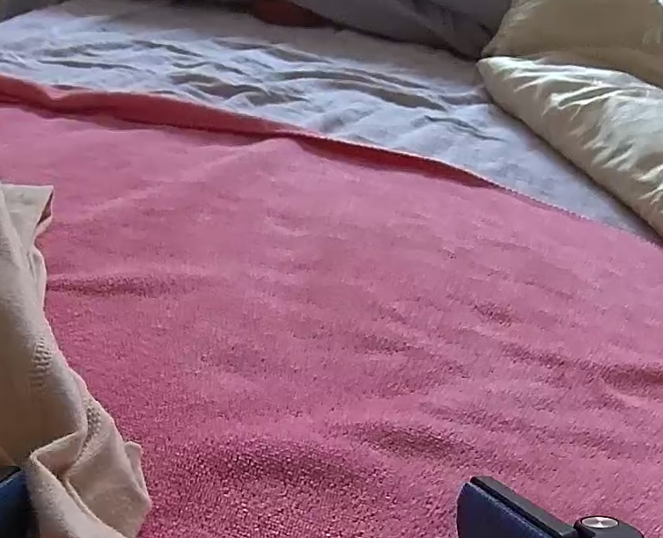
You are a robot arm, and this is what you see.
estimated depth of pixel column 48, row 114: 38.3cm.
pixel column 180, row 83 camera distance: 49.8cm.
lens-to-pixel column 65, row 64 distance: 51.1cm.
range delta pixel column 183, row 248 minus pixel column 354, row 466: 8.8cm.
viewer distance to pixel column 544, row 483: 17.8cm.
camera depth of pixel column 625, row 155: 47.7cm.
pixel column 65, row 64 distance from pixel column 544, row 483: 50.1cm.
